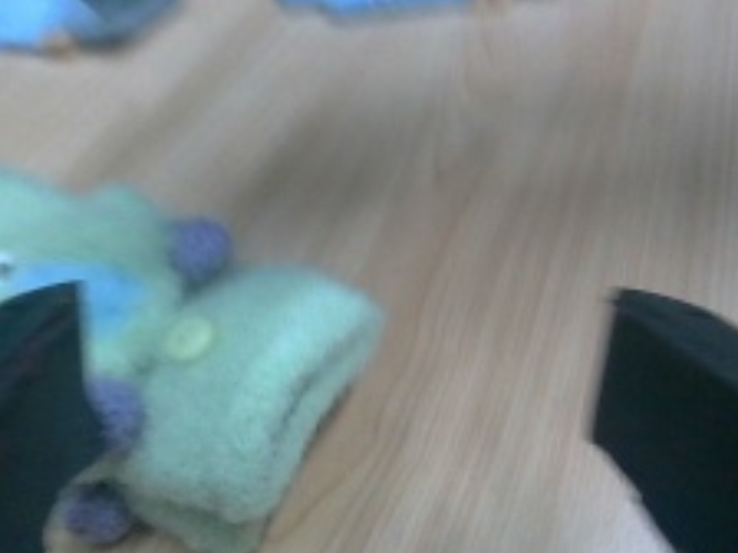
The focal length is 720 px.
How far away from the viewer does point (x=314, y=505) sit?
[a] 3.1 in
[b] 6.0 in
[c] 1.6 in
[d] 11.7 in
[b] 6.0 in
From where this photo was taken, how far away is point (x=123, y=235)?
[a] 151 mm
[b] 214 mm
[a] 151 mm
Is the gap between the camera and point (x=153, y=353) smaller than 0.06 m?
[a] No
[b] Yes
[a] No
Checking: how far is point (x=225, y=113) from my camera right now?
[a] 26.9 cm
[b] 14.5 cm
[a] 26.9 cm
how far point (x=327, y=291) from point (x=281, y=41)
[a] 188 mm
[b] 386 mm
[a] 188 mm
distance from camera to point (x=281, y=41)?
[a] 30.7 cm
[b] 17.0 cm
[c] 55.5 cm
[a] 30.7 cm
